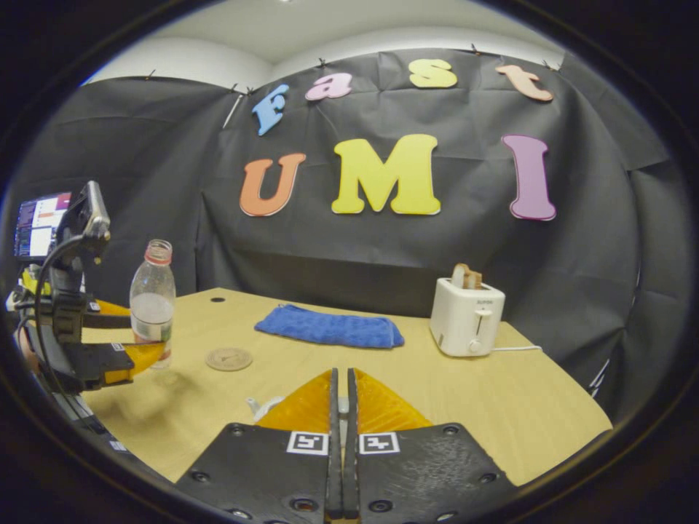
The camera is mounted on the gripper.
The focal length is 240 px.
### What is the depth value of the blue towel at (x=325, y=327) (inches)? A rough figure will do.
about 22 inches

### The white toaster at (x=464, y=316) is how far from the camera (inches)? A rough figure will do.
about 17 inches

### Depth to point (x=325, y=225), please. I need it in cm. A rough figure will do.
about 87 centimeters

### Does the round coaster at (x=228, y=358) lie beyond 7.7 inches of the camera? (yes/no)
yes

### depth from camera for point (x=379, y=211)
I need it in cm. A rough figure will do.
about 78 centimeters

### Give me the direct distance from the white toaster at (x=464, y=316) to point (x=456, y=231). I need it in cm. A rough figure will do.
about 34 centimeters

